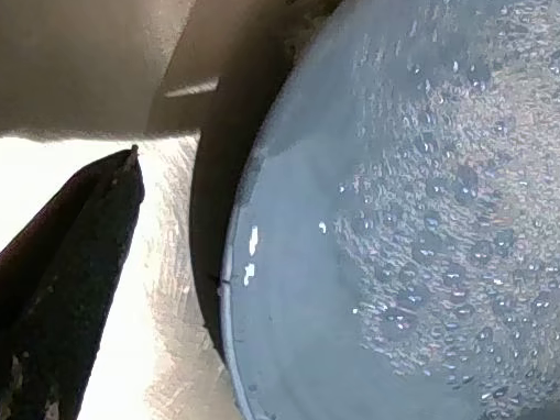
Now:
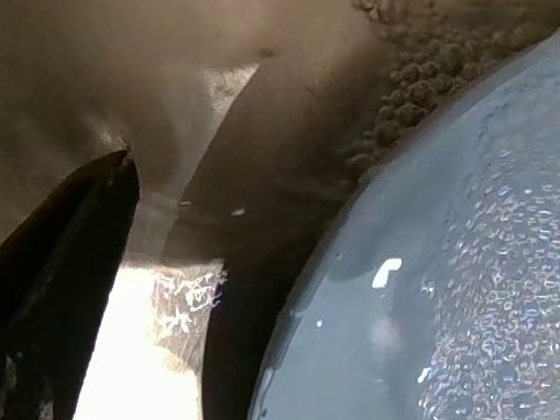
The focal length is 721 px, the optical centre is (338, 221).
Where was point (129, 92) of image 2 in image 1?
out of view
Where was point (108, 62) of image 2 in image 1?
out of view
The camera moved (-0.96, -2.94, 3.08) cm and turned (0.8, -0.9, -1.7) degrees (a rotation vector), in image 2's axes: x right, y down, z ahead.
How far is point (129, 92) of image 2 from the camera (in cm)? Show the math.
Same point in image 1: out of view, so can't triangulate
Depth ~ 13.8 cm
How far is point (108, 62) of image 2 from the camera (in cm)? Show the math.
Same point in image 1: out of view, so can't triangulate
Depth ~ 13.5 cm
